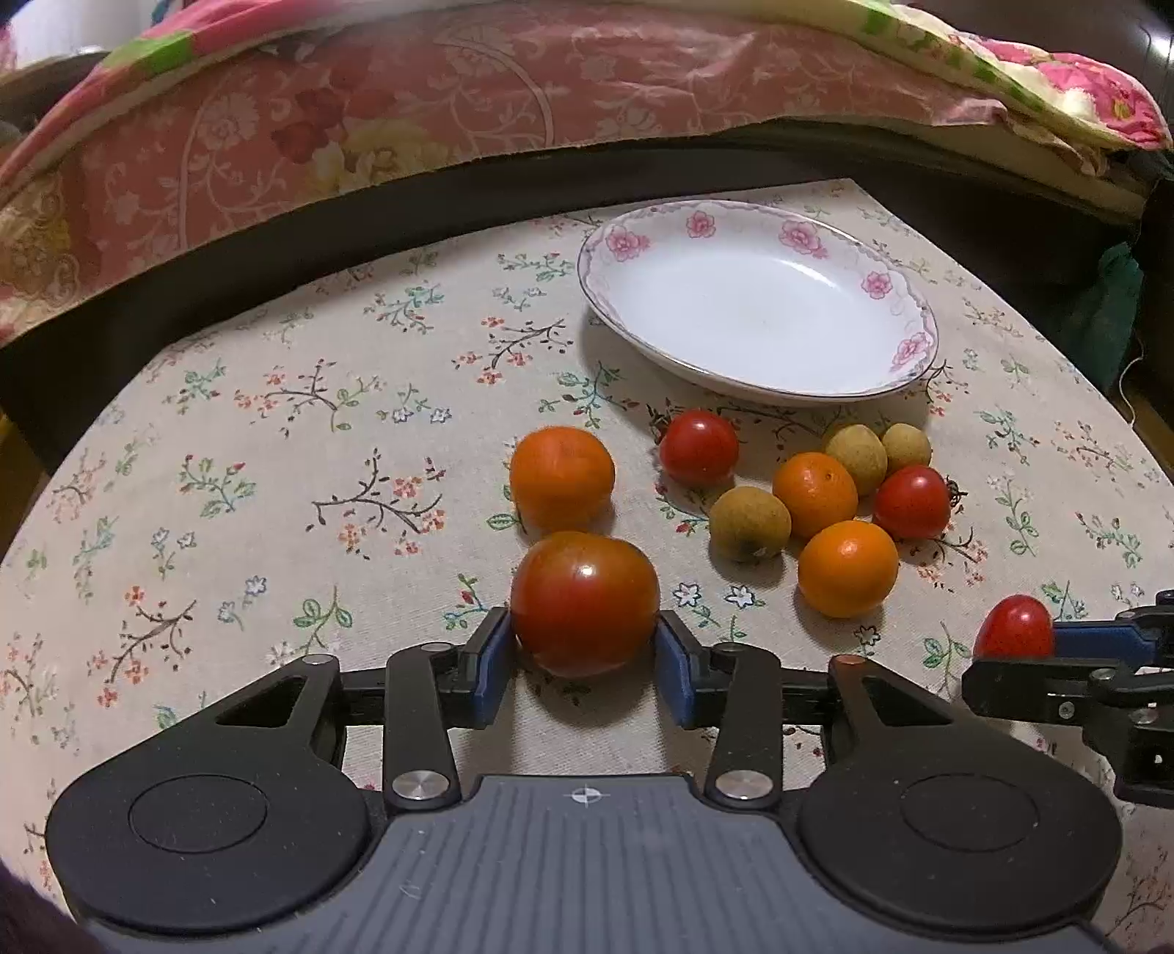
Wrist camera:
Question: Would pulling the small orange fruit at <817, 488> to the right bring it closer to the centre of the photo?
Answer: no

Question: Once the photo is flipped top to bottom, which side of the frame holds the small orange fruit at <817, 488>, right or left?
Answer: right

